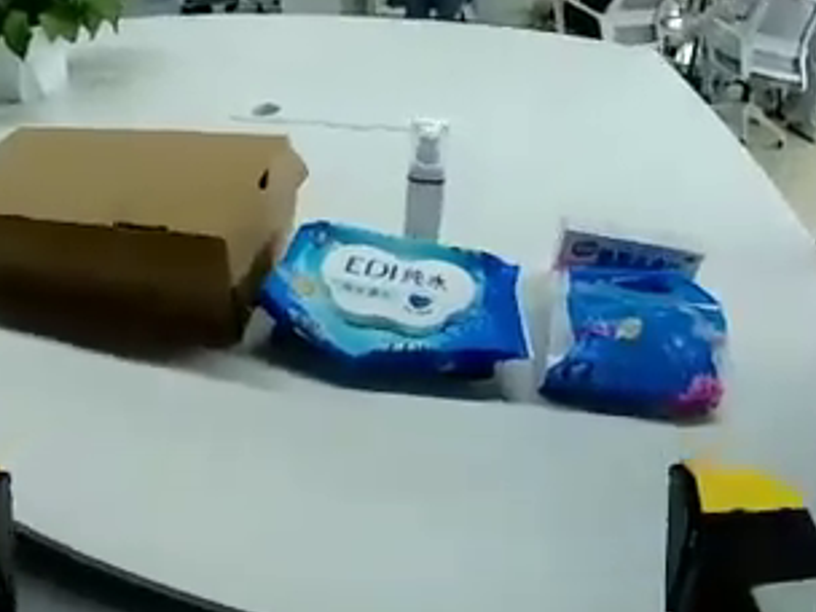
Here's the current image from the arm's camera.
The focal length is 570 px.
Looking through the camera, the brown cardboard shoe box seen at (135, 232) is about fourteen inches away.
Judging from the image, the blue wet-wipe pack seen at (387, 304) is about seven inches long.
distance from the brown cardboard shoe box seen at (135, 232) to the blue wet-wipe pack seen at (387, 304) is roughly seven inches
